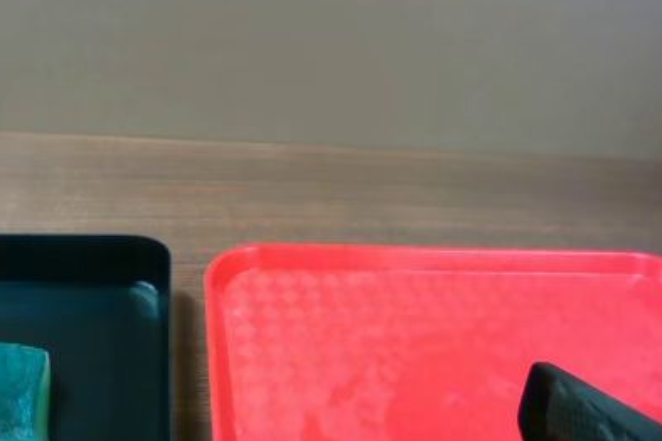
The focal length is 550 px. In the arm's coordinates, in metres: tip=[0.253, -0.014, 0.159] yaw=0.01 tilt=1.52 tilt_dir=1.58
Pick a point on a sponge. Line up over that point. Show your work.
Sponge: at (7, 367)
Going straight down, the gripper lands: below the image
Offset right in the image ≈ -0.109 m
Offset up in the image ≈ 0.130 m
Image right, in the arm's axes = (cos(yaw), sin(yaw)) = (cos(0.01), sin(0.01)) = (1.000, 0.010)
Image up, in the arm's axes = (-sin(yaw), cos(yaw)) = (-0.010, 1.000)
Move = offset right × image right + offset up × image up = -0.109 × (1.000, 0.010) + 0.130 × (-0.010, 1.000) = (-0.110, 0.129) m
Target = tip + move = (0.253, -0.014) + (-0.110, 0.129) = (0.143, 0.115) m
Length of the move = √((-0.110)² + 0.129²) = 0.170 m
Lined up already (within 0.02 m)? 0.170 ≥ 0.02, so no
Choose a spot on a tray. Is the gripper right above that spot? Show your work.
Tray: at (378, 342)
Going straight down, the gripper lands: below the image
Offset right in the image ≈ 0.099 m
Offset up in the image ≈ 0.202 m
Image right, in the arm's axes = (cos(yaw), sin(yaw)) = (cos(0.01), sin(0.01)) = (1.000, 0.010)
Image up, in the arm's axes = (-sin(yaw), cos(yaw)) = (-0.010, 1.000)
Move = offset right × image right + offset up × image up = 0.099 × (1.000, 0.010) + 0.202 × (-0.010, 1.000) = (0.097, 0.203) m
Target = tip + move = (0.253, -0.014) + (0.097, 0.203) = (0.350, 0.189) m
Length of the move = √(0.097² + 0.203²) = 0.225 m
Lined up (within 0.02 m)? 0.225 ≥ 0.02, so no
